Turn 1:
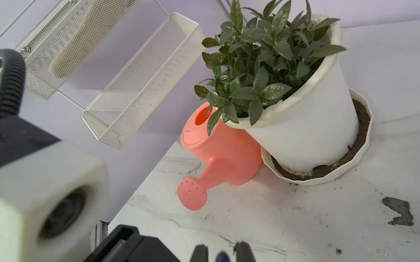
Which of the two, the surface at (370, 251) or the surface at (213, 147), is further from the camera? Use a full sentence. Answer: Depth comparison of the surface at (370, 251) and the surface at (213, 147): the farther is the surface at (213, 147).
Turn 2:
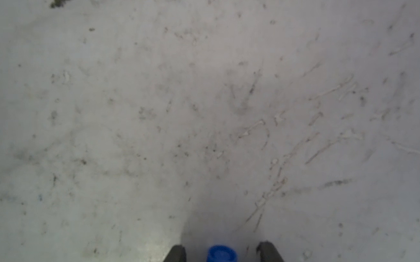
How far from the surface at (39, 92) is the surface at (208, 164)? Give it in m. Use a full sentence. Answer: Measured in 3D, the distance from the surface at (208, 164) to the surface at (39, 92) is 0.081 metres.
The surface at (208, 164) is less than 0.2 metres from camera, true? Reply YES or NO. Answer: YES.
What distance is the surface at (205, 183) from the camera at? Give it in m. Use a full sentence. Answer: In camera coordinates, the surface at (205, 183) has a depth of 0.097 metres.
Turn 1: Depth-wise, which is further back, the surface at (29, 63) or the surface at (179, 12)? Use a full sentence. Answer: Checking the surface at (29, 63) against the surface at (179, 12), the farther from the camera turns out to be the surface at (179, 12).
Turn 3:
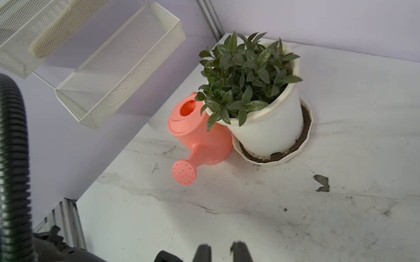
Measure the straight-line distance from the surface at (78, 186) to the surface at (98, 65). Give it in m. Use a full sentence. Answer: The 3D distance between the surface at (78, 186) and the surface at (98, 65) comes to 0.364 metres.
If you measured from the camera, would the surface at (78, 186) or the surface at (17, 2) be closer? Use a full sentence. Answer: Looking at the surface at (78, 186) and the surface at (17, 2), what sits nearer the lens is the surface at (17, 2).
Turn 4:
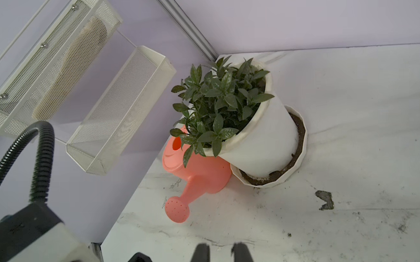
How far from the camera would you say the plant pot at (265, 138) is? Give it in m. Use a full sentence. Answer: Measured from the camera, the plant pot at (265, 138) is 0.313 metres away.
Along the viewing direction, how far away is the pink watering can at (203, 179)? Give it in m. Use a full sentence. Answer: From the viewpoint of this photo, the pink watering can at (203, 179) is 0.416 metres away.
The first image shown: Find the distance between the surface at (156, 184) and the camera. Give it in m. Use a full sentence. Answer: The picture puts the surface at (156, 184) at a depth of 0.583 metres.
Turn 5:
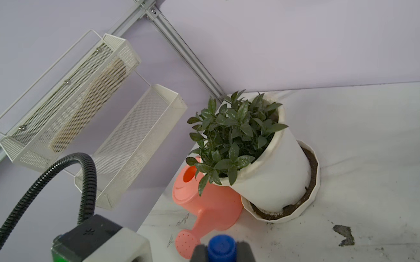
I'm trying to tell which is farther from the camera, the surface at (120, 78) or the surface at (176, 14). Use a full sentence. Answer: Measured from the camera, the farther of the surface at (120, 78) and the surface at (176, 14) is the surface at (176, 14).
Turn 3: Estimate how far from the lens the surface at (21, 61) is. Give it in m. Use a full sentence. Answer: From the lens, the surface at (21, 61) is about 0.412 metres away.
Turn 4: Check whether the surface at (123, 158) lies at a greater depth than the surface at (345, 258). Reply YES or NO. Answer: YES.
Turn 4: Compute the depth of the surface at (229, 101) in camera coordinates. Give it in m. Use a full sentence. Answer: From the look of it, the surface at (229, 101) is 0.275 metres from the camera.
